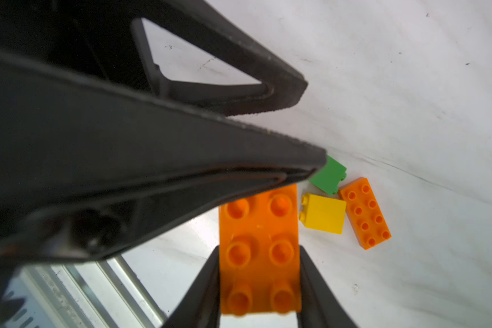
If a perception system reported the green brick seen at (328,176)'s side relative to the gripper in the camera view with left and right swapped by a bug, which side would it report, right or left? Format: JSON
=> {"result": "left"}
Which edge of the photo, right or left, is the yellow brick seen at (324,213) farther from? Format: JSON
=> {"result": "left"}
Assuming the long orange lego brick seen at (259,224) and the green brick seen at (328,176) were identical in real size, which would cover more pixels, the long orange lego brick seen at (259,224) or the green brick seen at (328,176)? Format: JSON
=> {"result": "the long orange lego brick"}
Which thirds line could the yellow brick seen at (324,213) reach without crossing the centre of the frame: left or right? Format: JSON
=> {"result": "right"}
